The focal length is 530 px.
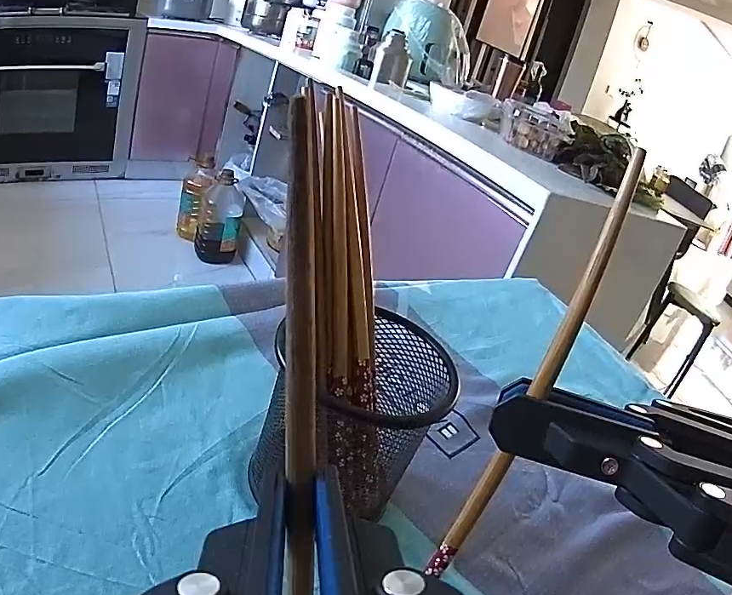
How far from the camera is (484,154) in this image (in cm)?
86.8

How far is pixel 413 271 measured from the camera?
106.7 centimetres

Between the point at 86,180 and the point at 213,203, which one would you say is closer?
the point at 213,203

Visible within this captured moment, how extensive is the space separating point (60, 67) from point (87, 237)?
0.786 m

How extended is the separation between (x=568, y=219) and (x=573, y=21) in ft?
13.363

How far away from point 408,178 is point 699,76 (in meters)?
5.045

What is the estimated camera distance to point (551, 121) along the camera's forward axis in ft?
3.510

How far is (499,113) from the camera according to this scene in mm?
1115

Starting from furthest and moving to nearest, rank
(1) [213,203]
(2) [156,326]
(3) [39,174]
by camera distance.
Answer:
(3) [39,174], (1) [213,203], (2) [156,326]

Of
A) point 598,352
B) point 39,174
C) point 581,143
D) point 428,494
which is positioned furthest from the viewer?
point 39,174

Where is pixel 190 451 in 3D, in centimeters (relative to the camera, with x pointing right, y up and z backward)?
(-9.5, -8.4, -26.7)

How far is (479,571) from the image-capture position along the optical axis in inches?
10.17

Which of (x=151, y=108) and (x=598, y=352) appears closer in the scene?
(x=598, y=352)

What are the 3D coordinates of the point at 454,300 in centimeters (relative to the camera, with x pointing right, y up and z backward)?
(8.7, -0.2, -51.4)

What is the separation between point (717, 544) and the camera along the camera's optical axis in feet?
0.310

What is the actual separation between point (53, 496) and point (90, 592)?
5.7 cm

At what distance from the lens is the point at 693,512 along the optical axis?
3.86 inches

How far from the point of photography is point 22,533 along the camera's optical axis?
18.6cm

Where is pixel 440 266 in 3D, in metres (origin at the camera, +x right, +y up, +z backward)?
(0.141, 0.061, -0.989)

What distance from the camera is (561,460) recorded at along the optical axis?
135 mm

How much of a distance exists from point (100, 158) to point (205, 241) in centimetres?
81.1

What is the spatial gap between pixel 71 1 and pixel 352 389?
2339mm

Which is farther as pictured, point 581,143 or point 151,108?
point 151,108
